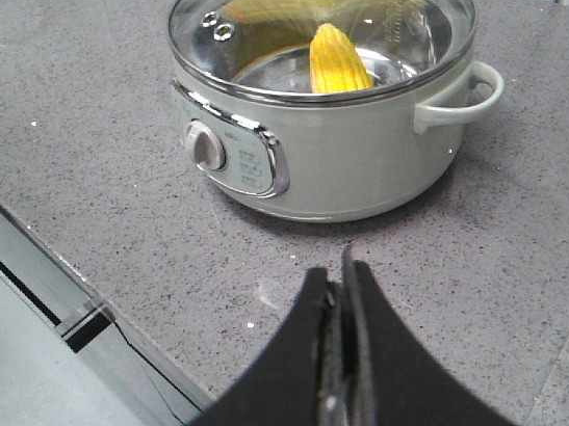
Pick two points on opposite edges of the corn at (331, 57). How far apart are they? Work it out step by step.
True span ≈ 4.2 cm
Edges: (310, 59), (358, 55)
Span in the image = √((358 - 310)² + (59 - 55)²) = 48 px
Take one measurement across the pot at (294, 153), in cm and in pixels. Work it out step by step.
True span ≈ 24.1 cm
Edges: (185, 148), (472, 6)
Span in the image = √((472 - 185)² + (148 - 6)²) = 320 px
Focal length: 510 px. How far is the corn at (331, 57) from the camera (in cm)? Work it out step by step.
Depth = focal length · true span / span in the image = 510 · 4.2 / 48 = 44.6 cm
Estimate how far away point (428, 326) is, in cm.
35.6
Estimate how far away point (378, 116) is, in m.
0.332
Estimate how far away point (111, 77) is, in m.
0.590
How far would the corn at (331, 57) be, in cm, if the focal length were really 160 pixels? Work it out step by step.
Depth = focal length · true span / span in the image = 160 · 4.2 / 48 = 14.0 cm
